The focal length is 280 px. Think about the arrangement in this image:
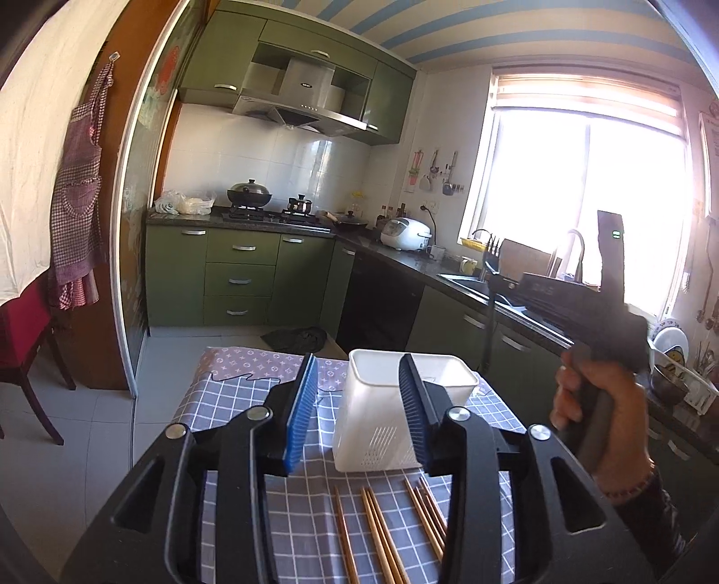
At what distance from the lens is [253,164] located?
73.71 inches

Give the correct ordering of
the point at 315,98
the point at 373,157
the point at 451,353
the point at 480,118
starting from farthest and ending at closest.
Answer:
the point at 373,157
the point at 315,98
the point at 480,118
the point at 451,353

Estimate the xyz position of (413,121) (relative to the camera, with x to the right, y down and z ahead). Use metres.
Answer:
(0.466, -1.431, 1.946)

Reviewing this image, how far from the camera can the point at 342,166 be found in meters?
2.272

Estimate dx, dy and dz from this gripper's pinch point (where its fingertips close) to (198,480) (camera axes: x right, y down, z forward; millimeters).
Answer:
(-46, 20, -73)

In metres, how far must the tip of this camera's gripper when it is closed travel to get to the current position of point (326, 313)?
1.921

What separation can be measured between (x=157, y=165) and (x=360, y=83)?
1.646 metres

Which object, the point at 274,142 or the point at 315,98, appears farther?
the point at 274,142

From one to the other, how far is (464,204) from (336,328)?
1.215 metres

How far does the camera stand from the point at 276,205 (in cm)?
209.2

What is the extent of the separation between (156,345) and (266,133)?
1742mm

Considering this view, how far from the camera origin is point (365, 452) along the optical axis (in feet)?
0.934

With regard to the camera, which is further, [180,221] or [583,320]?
[180,221]

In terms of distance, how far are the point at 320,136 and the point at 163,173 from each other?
1.316 m

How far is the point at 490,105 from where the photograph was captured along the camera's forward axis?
1.427 metres

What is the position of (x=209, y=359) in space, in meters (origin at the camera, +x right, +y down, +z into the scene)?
(-0.279, 0.122, 0.457)

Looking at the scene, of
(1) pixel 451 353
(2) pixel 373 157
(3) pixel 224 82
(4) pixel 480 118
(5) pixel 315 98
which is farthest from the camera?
(2) pixel 373 157

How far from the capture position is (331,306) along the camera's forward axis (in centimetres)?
197.1

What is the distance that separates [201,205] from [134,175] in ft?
2.203

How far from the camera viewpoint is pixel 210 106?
1.498 m

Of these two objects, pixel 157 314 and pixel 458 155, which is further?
pixel 458 155

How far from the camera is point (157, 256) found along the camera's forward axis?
4.287 feet

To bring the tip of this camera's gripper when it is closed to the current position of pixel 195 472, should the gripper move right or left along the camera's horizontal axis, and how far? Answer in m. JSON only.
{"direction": "left", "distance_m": 0.047}

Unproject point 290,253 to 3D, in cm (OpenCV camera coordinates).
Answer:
(-44.0, -27.0, 177.1)

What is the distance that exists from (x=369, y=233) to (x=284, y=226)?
712 millimetres

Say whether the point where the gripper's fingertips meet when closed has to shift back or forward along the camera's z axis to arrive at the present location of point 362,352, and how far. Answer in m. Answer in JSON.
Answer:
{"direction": "forward", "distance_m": 0.170}

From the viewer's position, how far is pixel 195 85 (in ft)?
3.669
